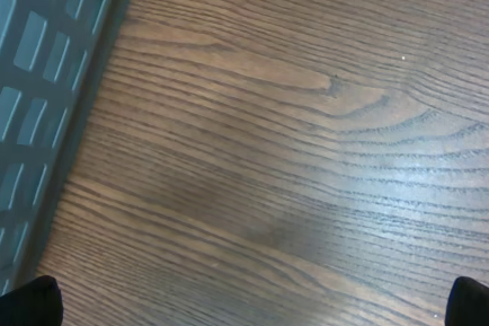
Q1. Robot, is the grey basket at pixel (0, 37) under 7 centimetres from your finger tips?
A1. no

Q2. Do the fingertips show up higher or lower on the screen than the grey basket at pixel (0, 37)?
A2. lower

